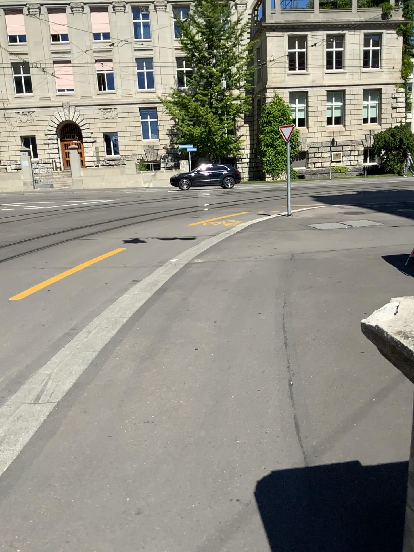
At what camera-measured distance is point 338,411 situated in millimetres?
2578

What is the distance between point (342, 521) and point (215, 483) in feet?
1.83

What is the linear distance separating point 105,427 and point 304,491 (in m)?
1.18

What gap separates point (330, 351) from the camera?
3.39m

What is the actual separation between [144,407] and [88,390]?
513 mm

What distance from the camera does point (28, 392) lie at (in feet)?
10.1

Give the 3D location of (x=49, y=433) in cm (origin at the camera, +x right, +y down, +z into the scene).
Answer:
(-90, 90, 260)

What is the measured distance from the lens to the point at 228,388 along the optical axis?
2934mm

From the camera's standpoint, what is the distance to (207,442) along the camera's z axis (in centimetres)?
237

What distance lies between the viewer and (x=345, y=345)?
348cm

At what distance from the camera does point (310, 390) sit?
284 cm

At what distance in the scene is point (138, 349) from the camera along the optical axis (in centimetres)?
369

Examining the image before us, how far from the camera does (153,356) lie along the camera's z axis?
354cm

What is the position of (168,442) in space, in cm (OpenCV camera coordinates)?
(-21, 87, 239)

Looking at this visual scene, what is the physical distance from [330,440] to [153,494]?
0.92m

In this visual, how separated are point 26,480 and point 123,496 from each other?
526mm

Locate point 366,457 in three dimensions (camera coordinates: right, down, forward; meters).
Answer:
(0.75, 0.87, 2.18)
